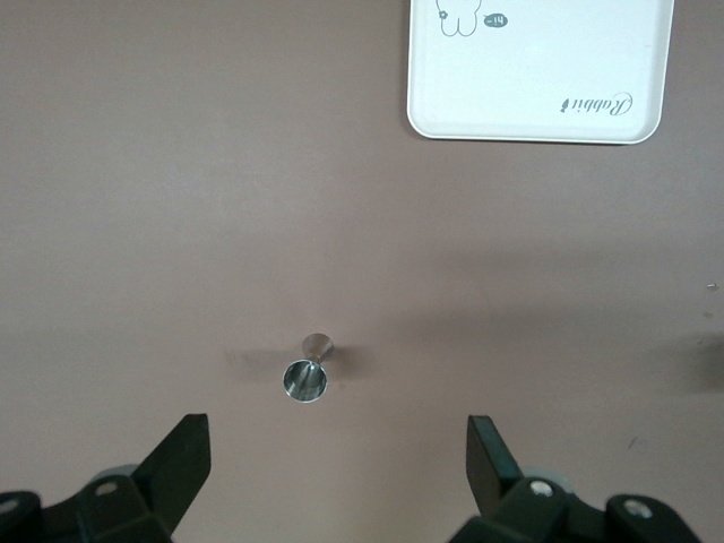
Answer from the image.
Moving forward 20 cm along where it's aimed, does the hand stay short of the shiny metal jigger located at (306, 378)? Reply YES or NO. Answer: YES
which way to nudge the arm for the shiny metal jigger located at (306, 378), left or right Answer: left
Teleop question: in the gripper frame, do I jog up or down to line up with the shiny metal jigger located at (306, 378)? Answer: down
